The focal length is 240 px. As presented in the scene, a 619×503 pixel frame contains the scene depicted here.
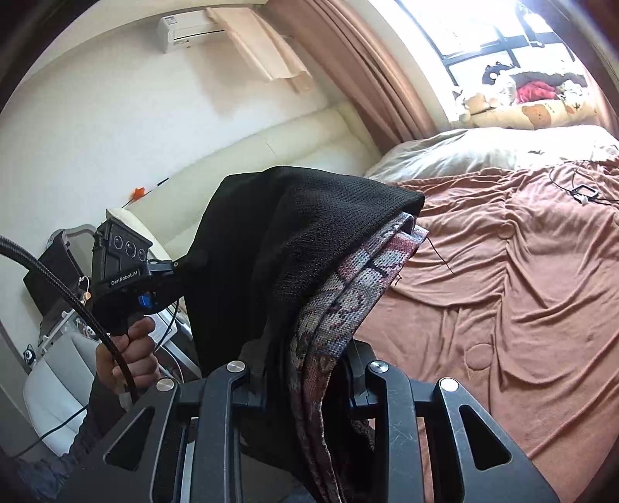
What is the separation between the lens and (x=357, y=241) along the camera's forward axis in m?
0.09

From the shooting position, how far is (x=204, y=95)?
3.483ft

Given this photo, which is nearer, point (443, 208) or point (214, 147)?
point (443, 208)

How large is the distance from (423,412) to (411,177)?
989mm

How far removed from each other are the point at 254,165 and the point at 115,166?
0.74 metres

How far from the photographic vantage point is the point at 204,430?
0.05 metres

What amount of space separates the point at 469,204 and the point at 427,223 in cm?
13.6

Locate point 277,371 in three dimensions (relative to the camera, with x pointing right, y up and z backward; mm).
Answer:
(-12, -44, -90)

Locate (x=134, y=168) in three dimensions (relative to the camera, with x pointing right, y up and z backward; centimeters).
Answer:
(-83.6, 44.4, -88.3)

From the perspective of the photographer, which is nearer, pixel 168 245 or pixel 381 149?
pixel 168 245

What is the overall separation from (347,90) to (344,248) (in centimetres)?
180.3

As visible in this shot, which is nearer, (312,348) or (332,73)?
(312,348)

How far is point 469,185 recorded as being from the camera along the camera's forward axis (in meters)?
0.62

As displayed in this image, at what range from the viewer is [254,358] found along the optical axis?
0.288ft

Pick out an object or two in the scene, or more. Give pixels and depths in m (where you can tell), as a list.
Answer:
- cable (580, 192)
- patterned pink-and-grey band (348, 286)
- black fabric (310, 232): 0.096 m

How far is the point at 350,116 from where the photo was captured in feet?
5.03

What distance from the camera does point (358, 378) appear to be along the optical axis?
0.08 m

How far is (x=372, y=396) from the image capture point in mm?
71
